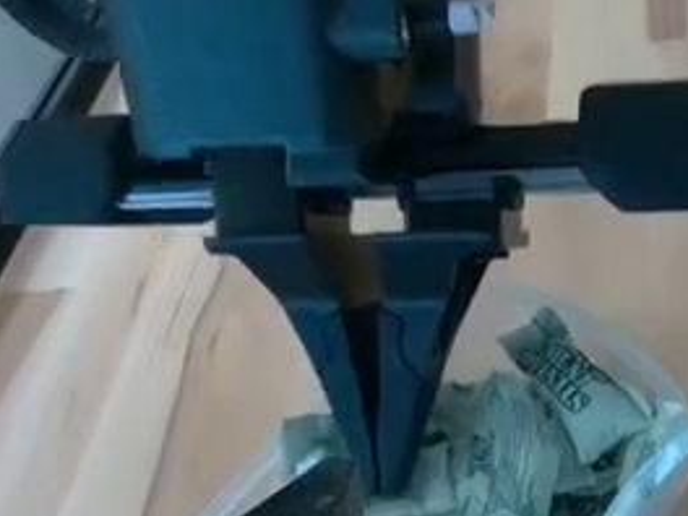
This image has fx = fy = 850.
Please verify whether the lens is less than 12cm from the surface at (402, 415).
no
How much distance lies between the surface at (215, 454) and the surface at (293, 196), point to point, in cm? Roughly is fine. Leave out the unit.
15
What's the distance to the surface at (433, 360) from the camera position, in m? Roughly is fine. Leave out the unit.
0.21
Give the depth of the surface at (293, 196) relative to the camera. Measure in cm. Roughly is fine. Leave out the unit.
20
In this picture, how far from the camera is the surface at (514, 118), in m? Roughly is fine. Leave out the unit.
0.38
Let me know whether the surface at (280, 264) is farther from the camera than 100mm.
yes
